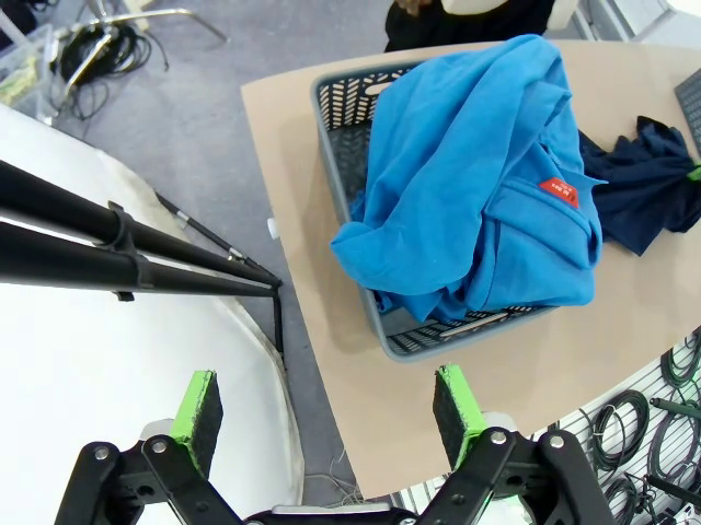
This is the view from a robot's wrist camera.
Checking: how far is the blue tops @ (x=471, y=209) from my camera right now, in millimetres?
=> 302 mm.
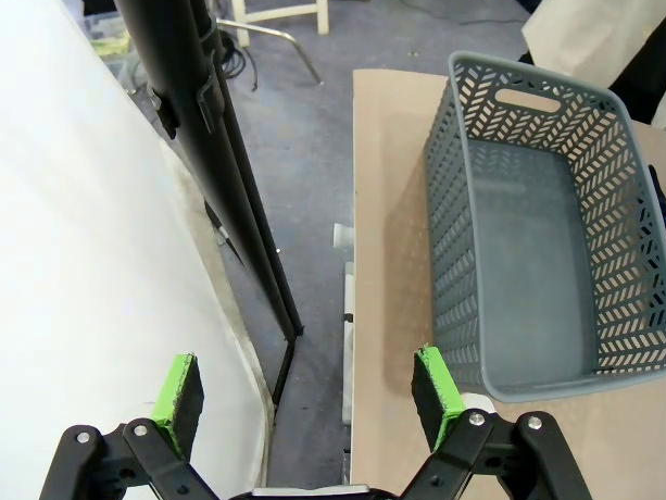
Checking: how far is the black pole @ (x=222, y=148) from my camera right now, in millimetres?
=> 200 mm.
